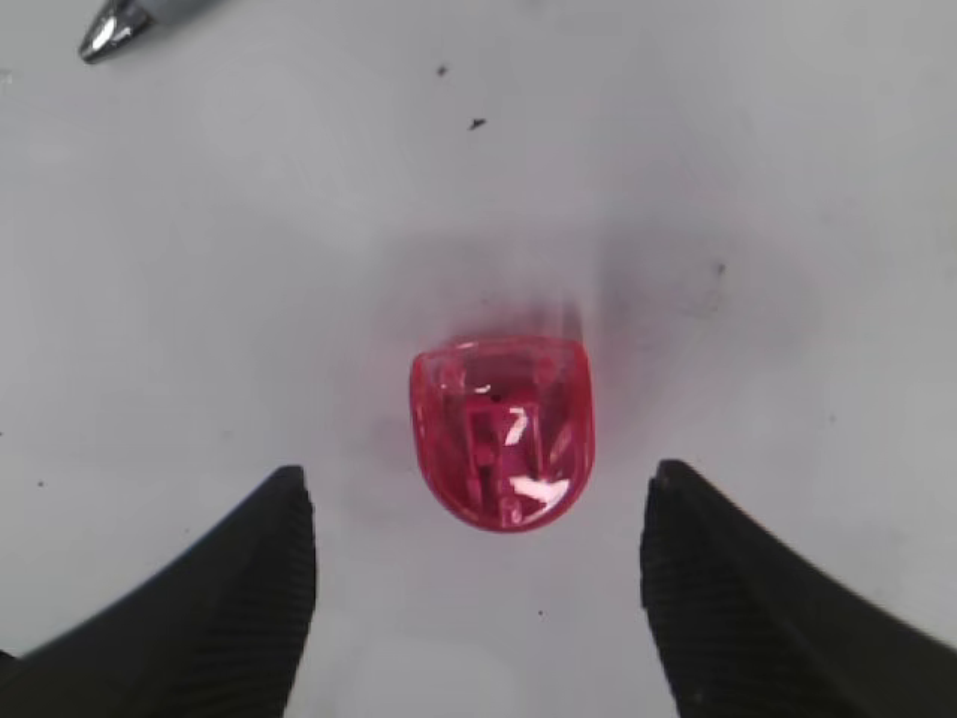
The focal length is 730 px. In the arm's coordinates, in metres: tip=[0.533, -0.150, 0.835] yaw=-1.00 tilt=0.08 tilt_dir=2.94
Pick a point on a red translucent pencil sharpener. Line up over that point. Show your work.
Red translucent pencil sharpener: pixel (503, 422)
Going straight down, the gripper lands at: (478, 399)
Offset right in the picture ≈ 0.005 m
Offset up in the picture ≈ -0.005 m
Picture right, in the arm's axes = (cos(yaw), sin(yaw)) = (cos(-1.00), sin(-1.00)) = (0.540, -0.841)
Picture up, in the arm's axes = (-sin(yaw), cos(yaw)) = (0.841, 0.540)
Move = offset right · picture right + offset up · picture up = 0.005 · (0.540, -0.841) + (-0.005) · (0.841, 0.540) = (-0.002, -0.007) m
Target = tip + move = (0.533, -0.150) + (-0.002, -0.007) = (0.531, -0.157) m
Distance to move = √((-0.002)² + (-0.007)²) = 0.007 m
Lined up before moving (within 0.02 m)? 0.007 < 0.02, so yes
